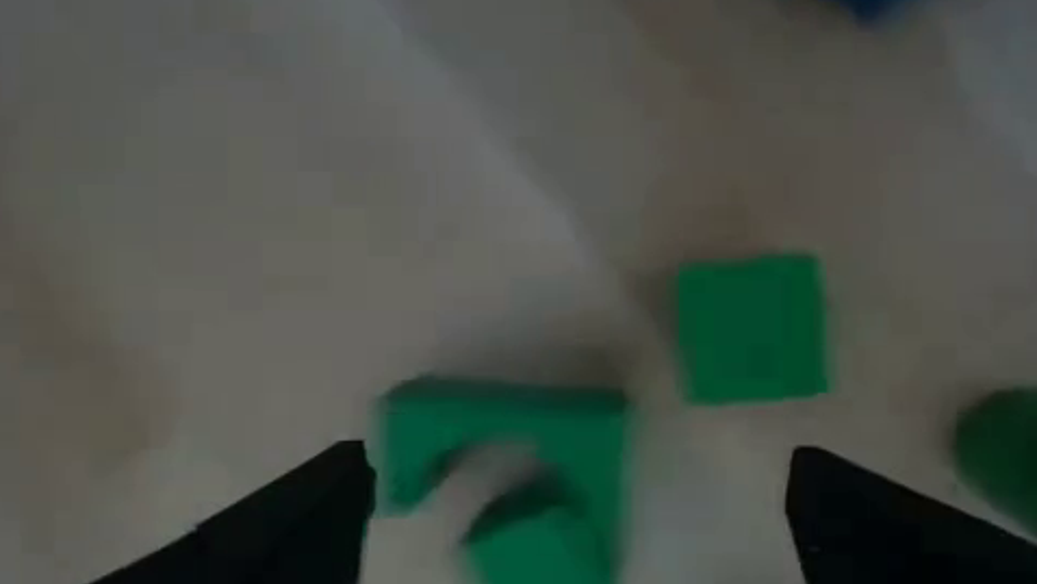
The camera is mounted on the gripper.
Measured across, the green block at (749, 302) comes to 29mm.
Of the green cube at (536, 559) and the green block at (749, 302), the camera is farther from the green cube.
